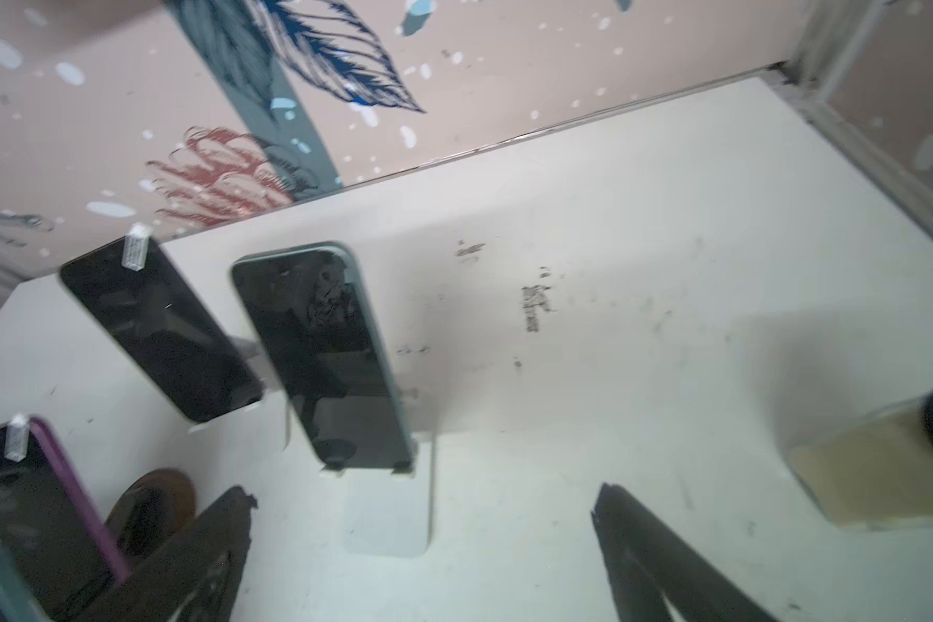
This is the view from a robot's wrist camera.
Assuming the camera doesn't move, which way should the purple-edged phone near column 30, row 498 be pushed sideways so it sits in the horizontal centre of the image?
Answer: right
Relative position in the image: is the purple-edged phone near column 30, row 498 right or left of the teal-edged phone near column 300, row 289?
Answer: left
